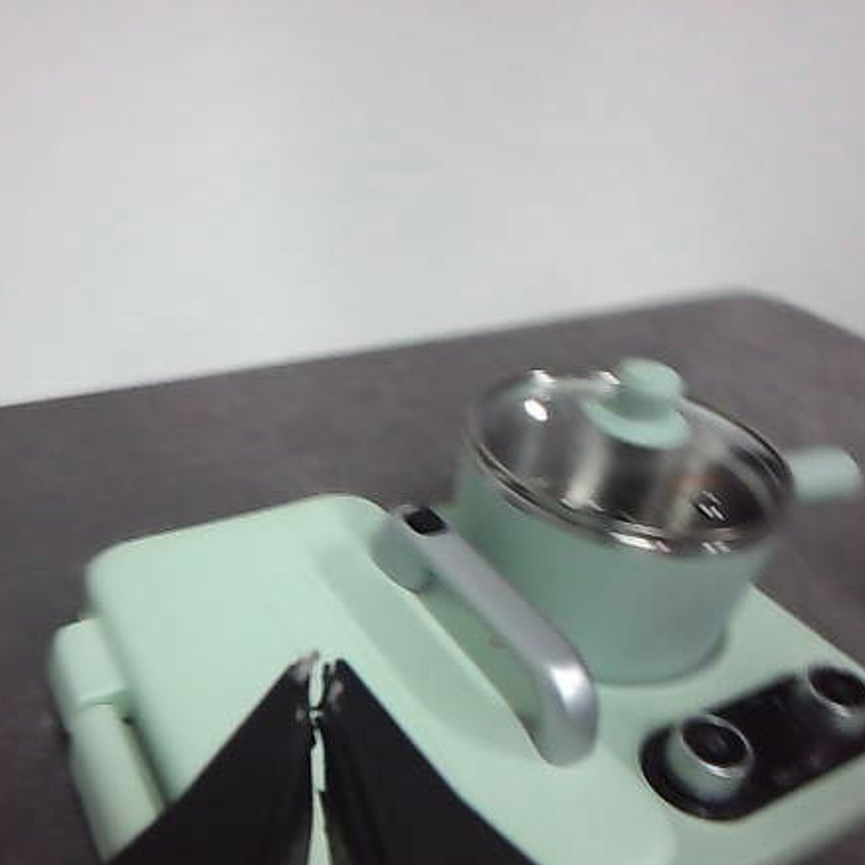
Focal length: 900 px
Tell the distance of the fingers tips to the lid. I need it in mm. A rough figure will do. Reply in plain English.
Around 361 mm to the lid.

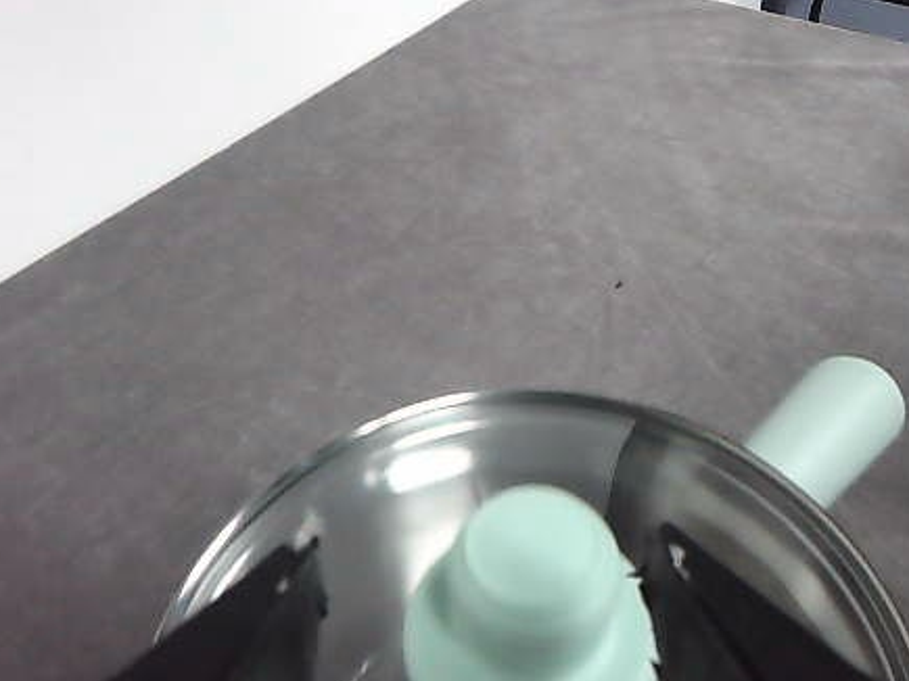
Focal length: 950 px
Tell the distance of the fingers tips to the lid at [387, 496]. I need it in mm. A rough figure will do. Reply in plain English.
Around 132 mm to the lid at [387, 496].

